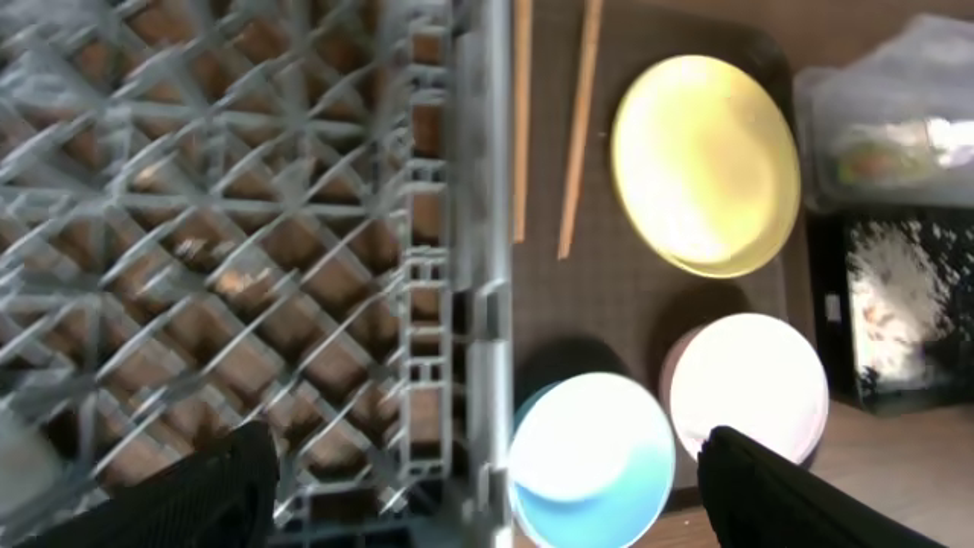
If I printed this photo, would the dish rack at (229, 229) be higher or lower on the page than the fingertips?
higher

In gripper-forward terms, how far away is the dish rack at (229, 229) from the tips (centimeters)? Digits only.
21.0

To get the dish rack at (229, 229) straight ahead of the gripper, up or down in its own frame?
down

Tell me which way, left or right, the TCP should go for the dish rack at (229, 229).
left

